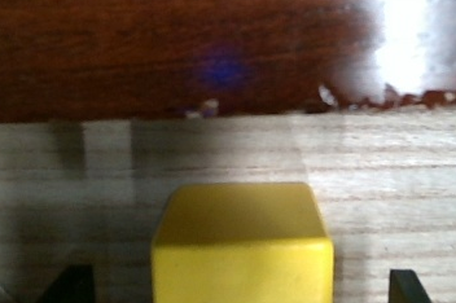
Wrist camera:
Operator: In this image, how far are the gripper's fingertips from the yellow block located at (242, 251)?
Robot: around 1.4 inches
